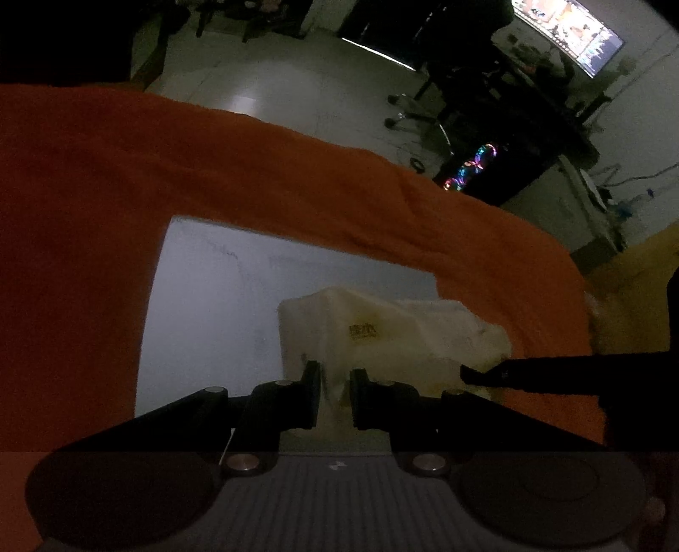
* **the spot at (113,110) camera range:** 35.3cm
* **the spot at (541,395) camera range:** 49.5cm
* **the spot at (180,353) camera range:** 25.3cm
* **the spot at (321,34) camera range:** 195.5cm
